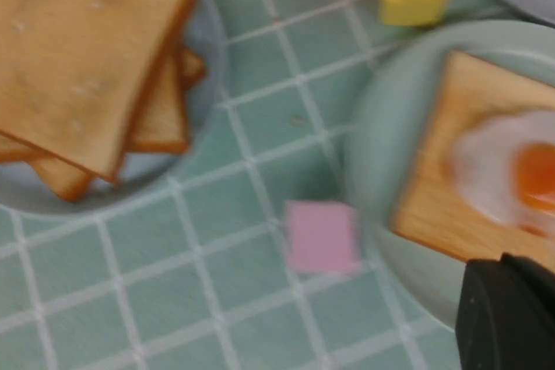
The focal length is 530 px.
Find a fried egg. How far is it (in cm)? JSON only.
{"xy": [533, 162], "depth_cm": 28.3}
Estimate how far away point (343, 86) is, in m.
0.34
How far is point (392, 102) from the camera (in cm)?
33.2
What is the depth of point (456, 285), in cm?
30.1
